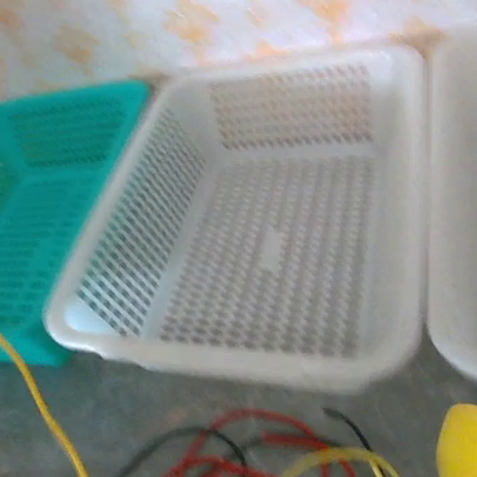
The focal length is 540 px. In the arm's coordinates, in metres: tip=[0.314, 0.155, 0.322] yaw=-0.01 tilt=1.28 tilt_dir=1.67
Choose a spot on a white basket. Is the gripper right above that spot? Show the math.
White basket: pixel (252, 244)
Spot straight below the gripper: below the picture
Offset right in the picture ≈ -0.024 m
Offset up in the picture ≈ 0.327 m
Picture right, in the arm's axes = (cos(yaw), sin(yaw)) = (cos(-0.01), sin(-0.01)) = (1.000, -0.010)
Picture up, in the arm's axes = (-sin(yaw), cos(yaw)) = (0.010, 1.000)
Move = offset right × picture right + offset up × picture up = -0.024 × (1.000, -0.010) + 0.327 × (0.010, 1.000) = (-0.021, 0.327) m
New position = tip + move = (0.314, 0.155) + (-0.021, 0.327) = (0.293, 0.482) m
Distance to move = √((-0.021)² + 0.327²) = 0.328 m
Lined up (within 0.02 m)? 0.328 ≥ 0.02, so no
